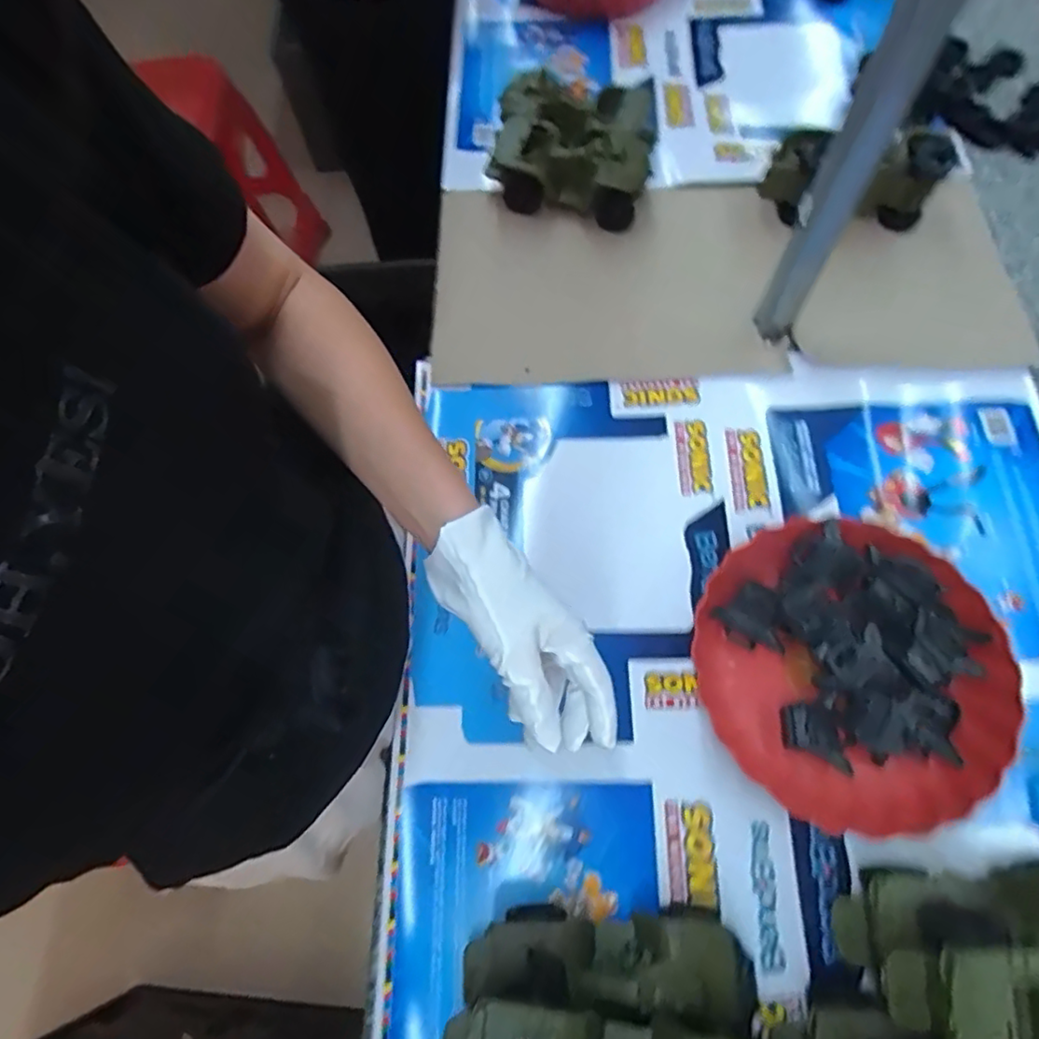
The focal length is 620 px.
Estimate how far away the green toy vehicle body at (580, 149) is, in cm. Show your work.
Endpoints: (495, 133), (651, 163)
True span ≈ 18.7 cm
Span in the image = √((651 − 495)² + (163 − 133)²) = 159 px
Distance from the camera = focal length × true span ÷ span in the image = 620 × 18.7 ÷ 159 = 72.9 cm
